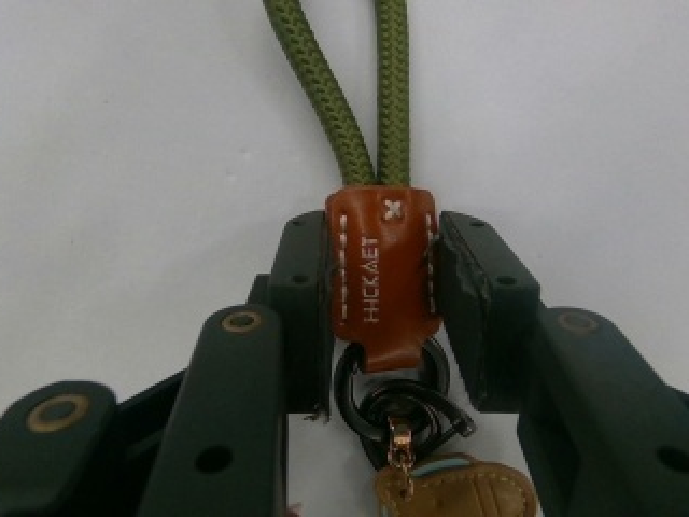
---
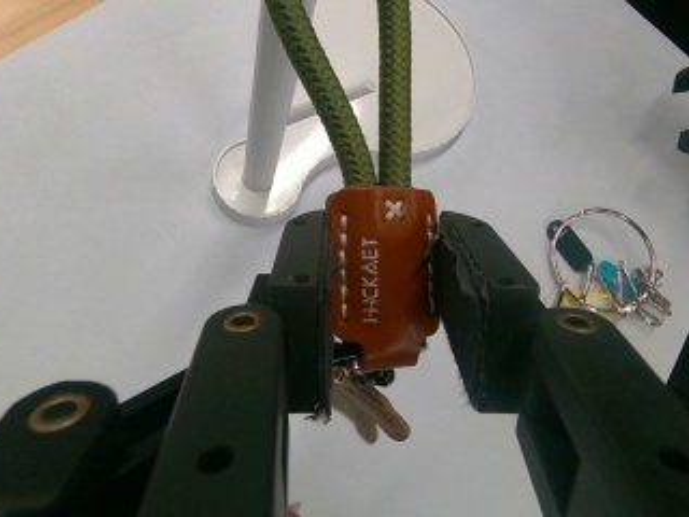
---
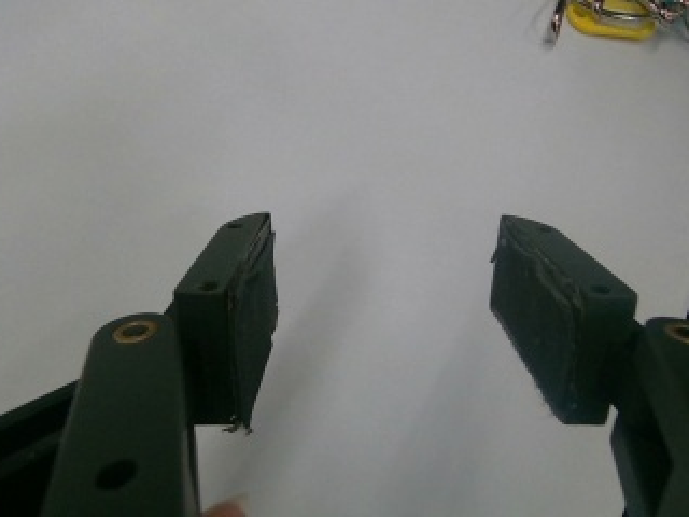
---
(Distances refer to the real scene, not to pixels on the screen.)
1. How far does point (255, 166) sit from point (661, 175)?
Somewhere around 7 inches.
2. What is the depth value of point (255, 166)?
The camera is 7 inches from point (255, 166).
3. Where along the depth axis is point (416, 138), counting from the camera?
The camera is 7 inches from point (416, 138).
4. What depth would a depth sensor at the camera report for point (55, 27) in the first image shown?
Close to 4 inches.
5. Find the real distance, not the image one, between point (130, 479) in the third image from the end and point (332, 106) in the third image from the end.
Approximately 3 inches.
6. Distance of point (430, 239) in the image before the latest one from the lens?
Somewhere near 4 inches.
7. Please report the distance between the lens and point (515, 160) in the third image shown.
Approximately 8 inches.
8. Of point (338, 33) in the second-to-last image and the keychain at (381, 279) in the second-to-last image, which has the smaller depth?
The closer one is the keychain at (381, 279) in the second-to-last image.
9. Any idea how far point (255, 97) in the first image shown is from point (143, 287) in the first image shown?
Roughly 2 inches.
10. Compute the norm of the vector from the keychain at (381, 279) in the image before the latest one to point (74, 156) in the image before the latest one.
The distance is about 11 inches.
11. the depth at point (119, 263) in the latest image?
I'd estimate 6 inches.
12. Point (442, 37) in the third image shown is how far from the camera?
8 inches or so.
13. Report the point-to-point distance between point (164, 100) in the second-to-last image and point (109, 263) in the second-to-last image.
Somewhere around 5 inches.
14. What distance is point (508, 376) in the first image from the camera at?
3 inches.
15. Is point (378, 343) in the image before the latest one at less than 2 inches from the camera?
No
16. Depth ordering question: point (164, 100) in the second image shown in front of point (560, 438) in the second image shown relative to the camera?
No
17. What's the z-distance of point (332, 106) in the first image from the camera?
Close to 4 inches.
